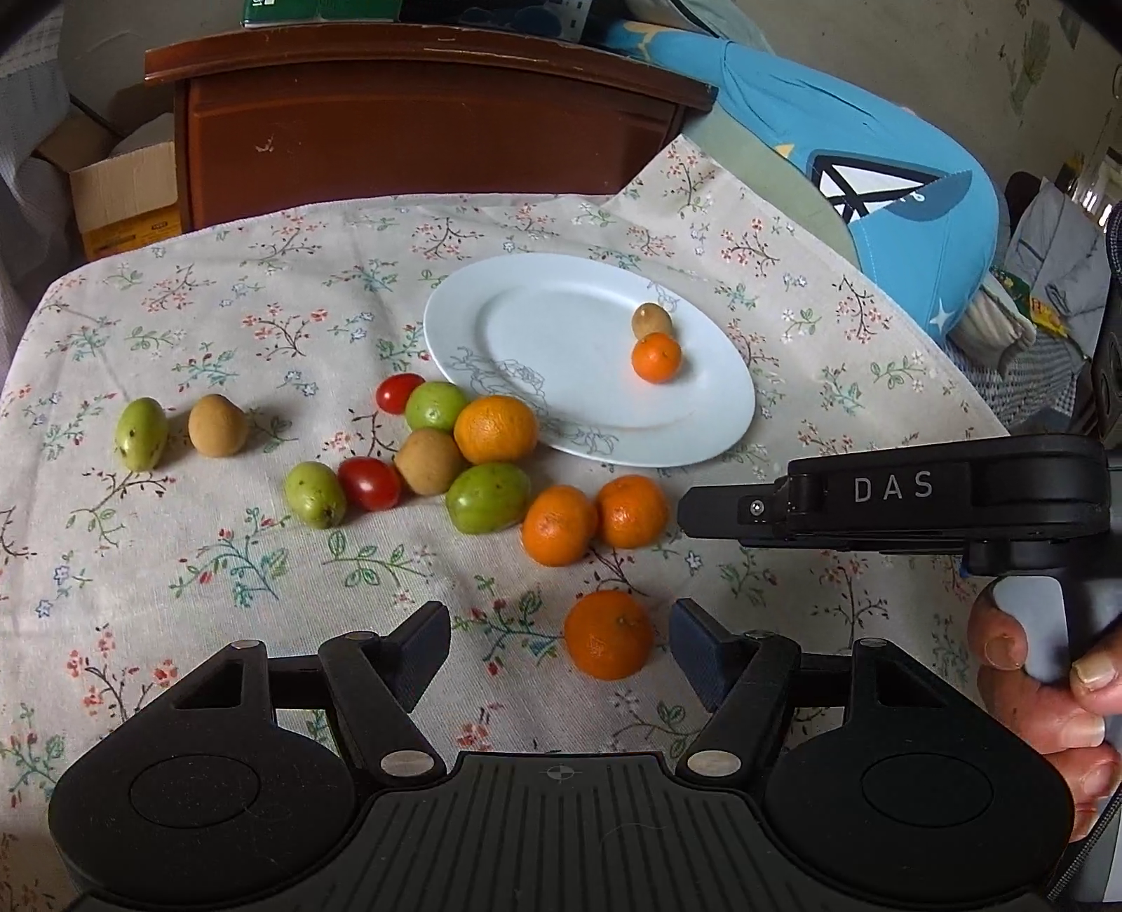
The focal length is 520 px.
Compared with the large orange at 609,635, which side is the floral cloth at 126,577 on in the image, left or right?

left

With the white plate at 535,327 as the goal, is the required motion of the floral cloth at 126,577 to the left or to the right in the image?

right

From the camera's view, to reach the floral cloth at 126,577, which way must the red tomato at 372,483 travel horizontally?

left

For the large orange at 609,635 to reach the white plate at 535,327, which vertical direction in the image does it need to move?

up

